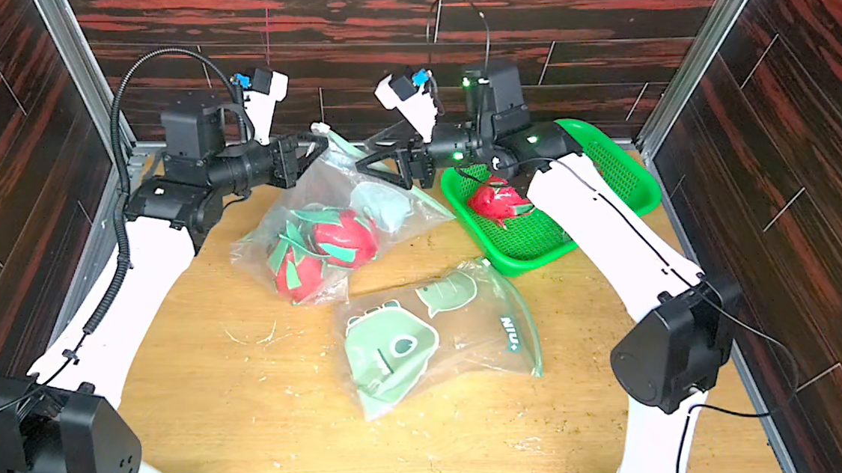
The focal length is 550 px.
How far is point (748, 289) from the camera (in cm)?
95.2
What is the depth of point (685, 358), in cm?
49.8
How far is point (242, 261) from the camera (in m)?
0.88
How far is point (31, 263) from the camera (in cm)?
93.3
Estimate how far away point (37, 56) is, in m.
0.96
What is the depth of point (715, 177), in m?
1.03
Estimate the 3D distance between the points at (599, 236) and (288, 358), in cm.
57.1
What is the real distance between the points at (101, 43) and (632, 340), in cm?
102.3
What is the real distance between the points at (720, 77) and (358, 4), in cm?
68.9
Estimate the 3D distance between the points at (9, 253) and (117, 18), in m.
0.46
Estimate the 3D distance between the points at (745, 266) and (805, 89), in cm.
31.5
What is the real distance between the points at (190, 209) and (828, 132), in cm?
86.9
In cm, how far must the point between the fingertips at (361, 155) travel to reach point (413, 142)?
9.4
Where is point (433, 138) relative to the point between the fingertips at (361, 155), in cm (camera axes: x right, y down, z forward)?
9.1, -1.5, -6.6
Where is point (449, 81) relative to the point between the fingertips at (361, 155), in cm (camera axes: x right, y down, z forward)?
10.4, -8.0, -10.7
